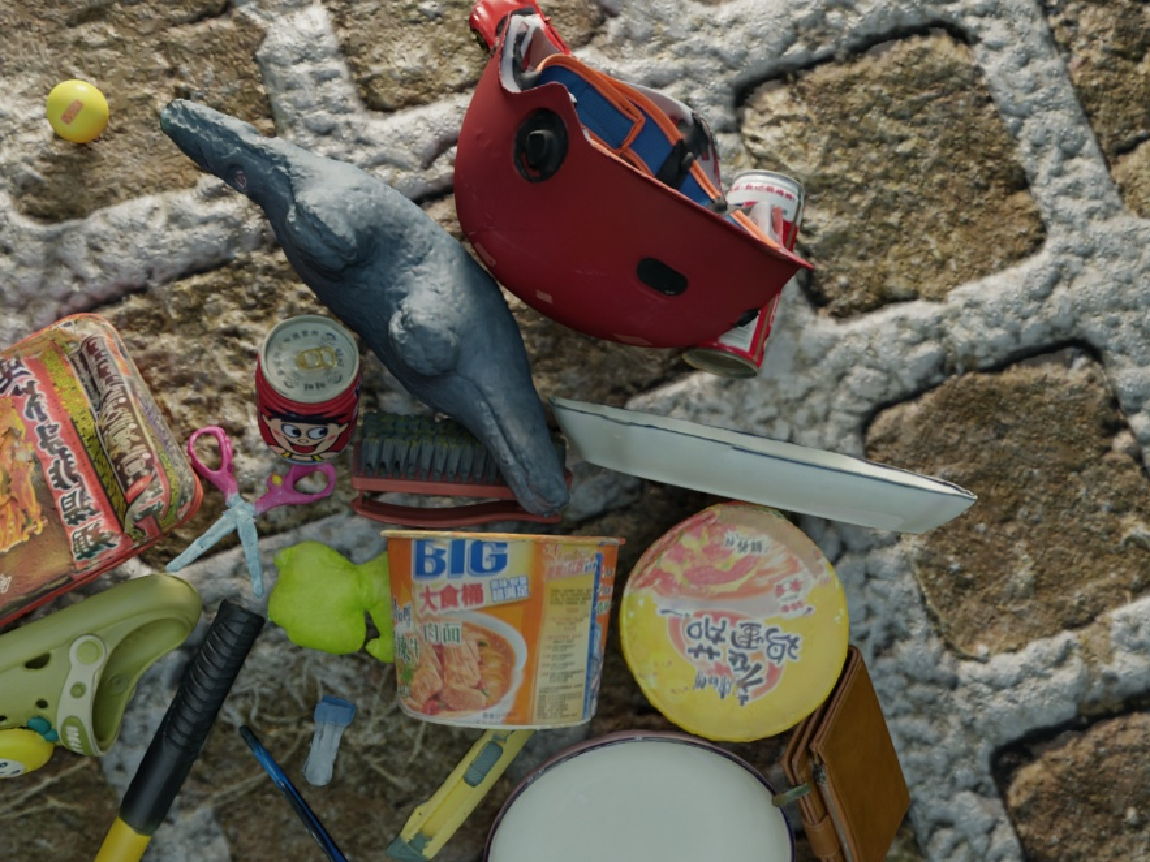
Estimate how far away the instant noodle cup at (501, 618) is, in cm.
73.2
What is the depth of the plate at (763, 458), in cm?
74.9
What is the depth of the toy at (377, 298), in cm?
75.5
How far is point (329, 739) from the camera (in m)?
0.765
